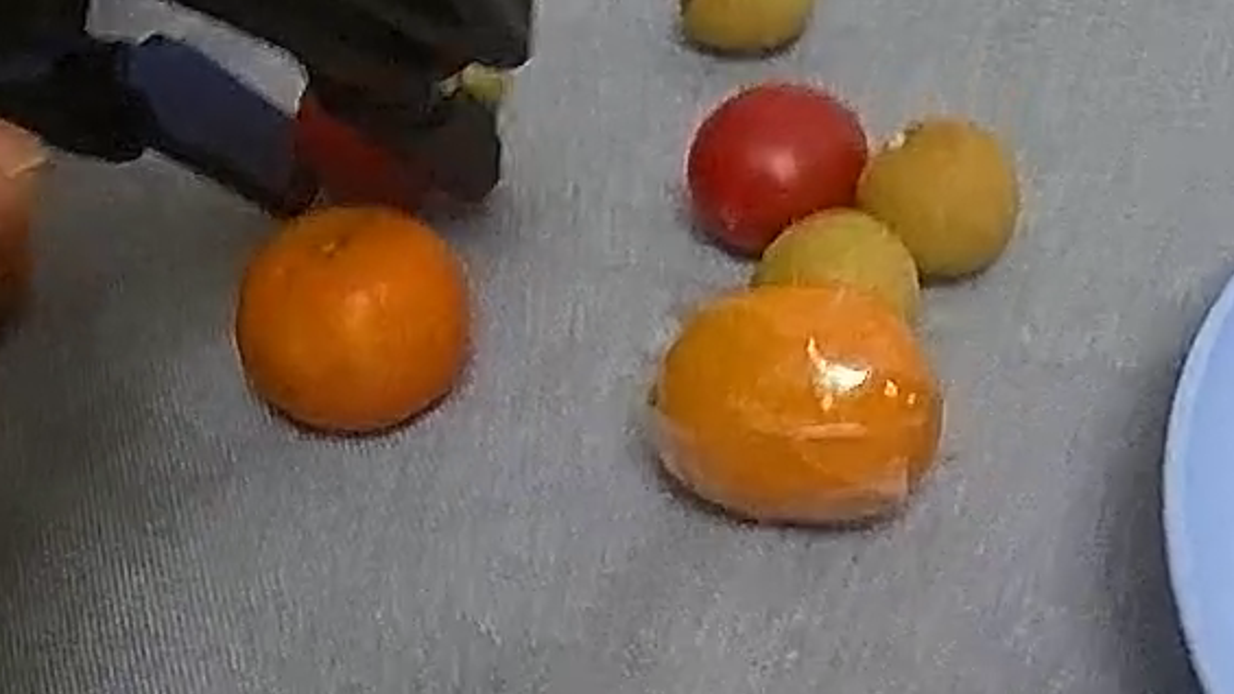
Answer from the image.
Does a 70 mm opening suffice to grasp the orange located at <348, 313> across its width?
Yep.
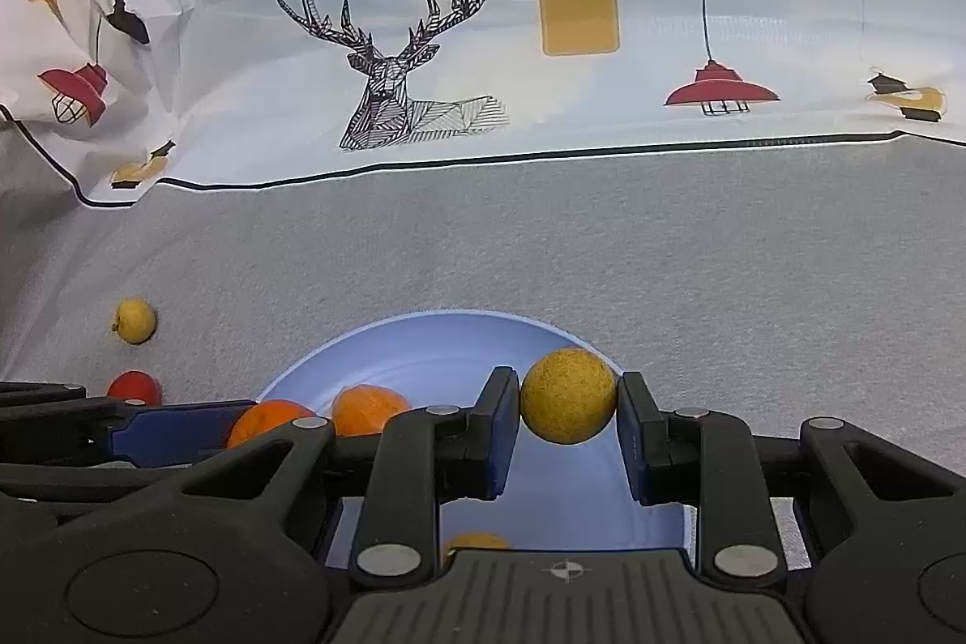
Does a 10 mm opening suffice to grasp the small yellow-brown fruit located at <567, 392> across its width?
Nope.
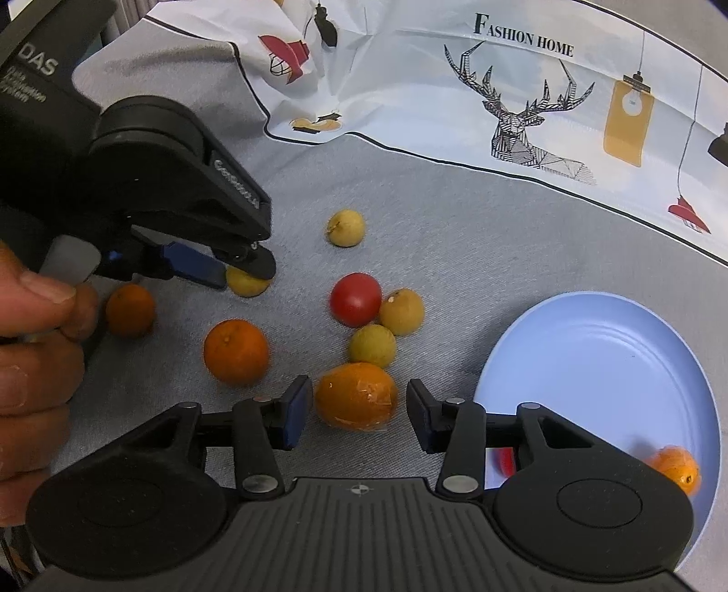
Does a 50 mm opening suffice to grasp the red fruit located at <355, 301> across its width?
Yep.
